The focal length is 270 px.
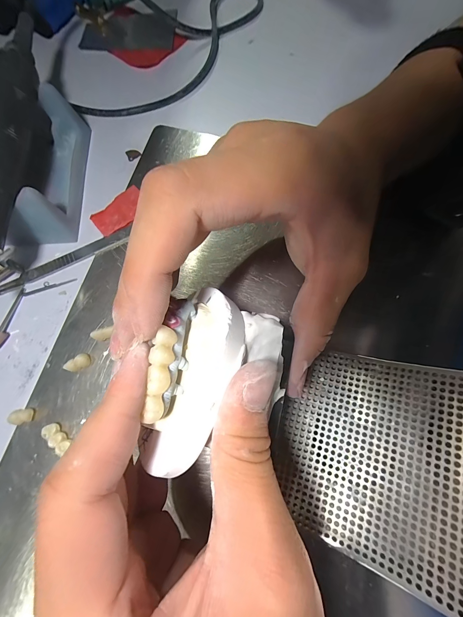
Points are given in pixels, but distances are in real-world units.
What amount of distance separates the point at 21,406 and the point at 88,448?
5.35 inches

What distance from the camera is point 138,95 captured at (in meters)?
0.283

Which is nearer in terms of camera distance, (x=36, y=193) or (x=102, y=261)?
(x=36, y=193)

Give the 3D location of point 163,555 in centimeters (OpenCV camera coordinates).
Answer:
(-2.8, 10.1, 11.0)

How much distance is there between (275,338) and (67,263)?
16.9 centimetres

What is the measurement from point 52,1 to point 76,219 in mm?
234

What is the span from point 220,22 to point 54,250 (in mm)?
311

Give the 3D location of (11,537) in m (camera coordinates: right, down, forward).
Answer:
(-0.122, 0.127, 0.148)

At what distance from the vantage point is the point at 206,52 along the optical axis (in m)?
0.257

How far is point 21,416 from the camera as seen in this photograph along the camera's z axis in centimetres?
16.3

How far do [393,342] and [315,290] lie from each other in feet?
0.886

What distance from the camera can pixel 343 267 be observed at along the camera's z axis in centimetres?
11.7

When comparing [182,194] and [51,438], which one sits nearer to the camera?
[182,194]

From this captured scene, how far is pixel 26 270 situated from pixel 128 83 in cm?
22.4

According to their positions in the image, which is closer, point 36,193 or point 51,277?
point 36,193

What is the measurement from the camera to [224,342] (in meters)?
0.097

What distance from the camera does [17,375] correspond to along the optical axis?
0.177 meters

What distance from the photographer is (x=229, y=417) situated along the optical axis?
0.086 meters

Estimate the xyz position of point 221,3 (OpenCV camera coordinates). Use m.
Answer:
(-0.010, -0.317, 0.277)

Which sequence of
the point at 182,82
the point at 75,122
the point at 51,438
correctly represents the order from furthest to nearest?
the point at 182,82
the point at 75,122
the point at 51,438

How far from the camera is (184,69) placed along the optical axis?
0.259 meters

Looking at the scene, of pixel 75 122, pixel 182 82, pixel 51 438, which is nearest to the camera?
pixel 51 438

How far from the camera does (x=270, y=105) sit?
1.303 feet
